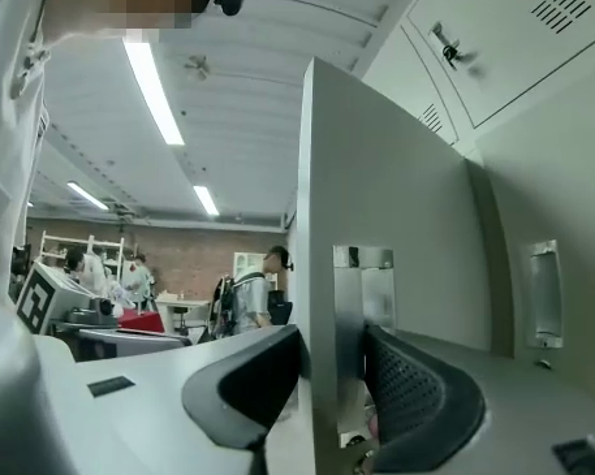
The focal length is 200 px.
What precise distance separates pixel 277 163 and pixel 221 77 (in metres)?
1.451

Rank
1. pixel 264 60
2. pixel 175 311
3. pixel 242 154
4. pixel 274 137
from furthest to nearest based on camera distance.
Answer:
pixel 175 311, pixel 242 154, pixel 274 137, pixel 264 60

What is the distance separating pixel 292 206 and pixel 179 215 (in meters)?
2.829

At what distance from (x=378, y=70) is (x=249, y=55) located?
143.4 cm

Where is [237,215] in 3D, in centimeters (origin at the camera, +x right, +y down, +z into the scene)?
(-147.3, -53.3, 481.1)

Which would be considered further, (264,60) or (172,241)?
(172,241)

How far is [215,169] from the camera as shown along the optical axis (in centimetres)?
294.4

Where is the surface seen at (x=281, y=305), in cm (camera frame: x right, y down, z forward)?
(-17.8, 72.6, 208.2)

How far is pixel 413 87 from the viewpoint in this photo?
0.984 feet

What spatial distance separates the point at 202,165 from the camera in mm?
2832

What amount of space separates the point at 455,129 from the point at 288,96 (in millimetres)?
1905

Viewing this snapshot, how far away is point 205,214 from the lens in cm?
466.9

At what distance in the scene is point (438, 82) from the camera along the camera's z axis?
0.236m

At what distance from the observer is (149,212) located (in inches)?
175.62

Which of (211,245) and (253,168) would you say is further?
(211,245)

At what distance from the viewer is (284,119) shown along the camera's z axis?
77.28 inches

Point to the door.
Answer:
(395, 223)

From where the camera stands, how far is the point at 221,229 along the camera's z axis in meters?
4.813
